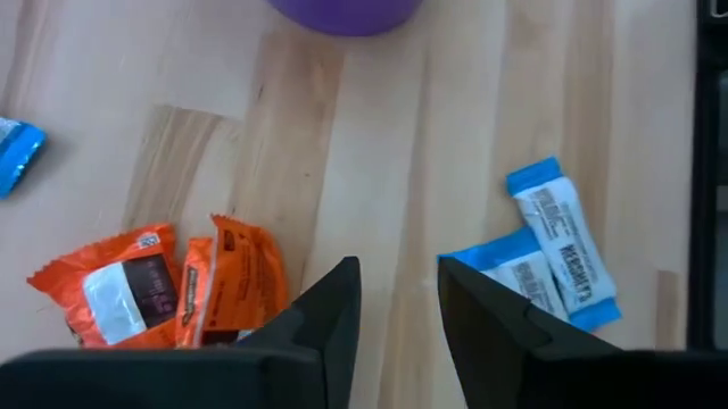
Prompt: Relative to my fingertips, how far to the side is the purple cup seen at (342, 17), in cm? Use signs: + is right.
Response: -2.2

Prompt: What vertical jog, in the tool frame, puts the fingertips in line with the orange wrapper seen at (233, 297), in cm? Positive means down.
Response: 2.8

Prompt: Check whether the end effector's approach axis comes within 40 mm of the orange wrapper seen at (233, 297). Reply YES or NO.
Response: NO

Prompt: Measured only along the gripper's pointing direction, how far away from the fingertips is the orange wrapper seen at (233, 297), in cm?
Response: 2.9

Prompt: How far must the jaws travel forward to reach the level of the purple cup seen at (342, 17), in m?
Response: 0.097

